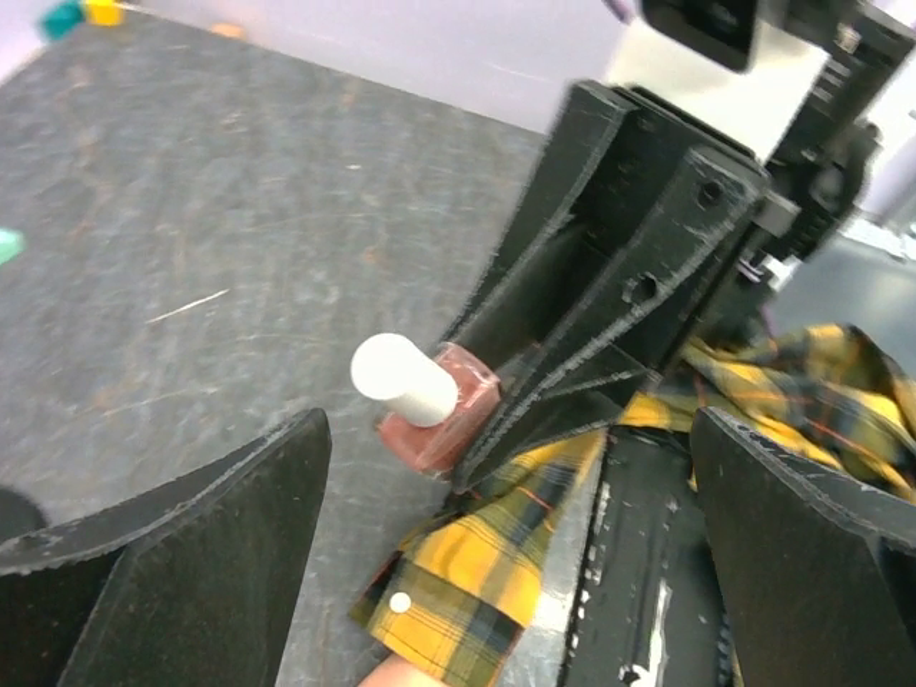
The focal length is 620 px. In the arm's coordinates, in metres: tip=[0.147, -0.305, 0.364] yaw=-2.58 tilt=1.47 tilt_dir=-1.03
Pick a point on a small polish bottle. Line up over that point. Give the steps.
Small polish bottle: pixel (440, 394)
Spot straight below the gripper: (449, 631)
Error right in the picture ≈ -0.017 m
Error up in the picture ≈ 0.009 m
Picture right, in the arm's axes = (cos(yaw), sin(yaw)) = (cos(-2.58), sin(-2.58)) = (-0.846, -0.533)
Picture up, in the arm's axes = (-sin(yaw), cos(yaw)) = (0.533, -0.846)
Move = error right × picture right + error up × picture up = -0.017 × (-0.846, -0.533) + 0.009 × (0.533, -0.846) = (0.019, 0.001) m
Goal = tip + move = (0.147, -0.305) + (0.019, 0.001) = (0.166, -0.304) m
Length of the move = √(0.019² + 0.001²) = 0.019 m
Already lined up (within 0.02 m)? 0.019 < 0.02, so yes
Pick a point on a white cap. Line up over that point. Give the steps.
White cap: pixel (401, 379)
Spot straight below the gripper: (449, 631)
Error right in the picture ≈ -0.026 m
Error up in the picture ≈ 0.004 m
Picture right, in the arm's axes = (cos(yaw), sin(yaw)) = (cos(-2.58), sin(-2.58)) = (-0.846, -0.533)
Picture up, in the arm's axes = (-sin(yaw), cos(yaw)) = (0.533, -0.846)
Move = error right × picture right + error up × picture up = -0.026 × (-0.846, -0.533) + 0.004 × (0.533, -0.846) = (0.024, 0.010) m
Goal = tip + move = (0.147, -0.305) + (0.024, 0.010) = (0.171, -0.295) m
Length of the move = √(0.024² + 0.010²) = 0.026 m
Already lined up (within 0.02 m)? 0.026 ≥ 0.02, so no
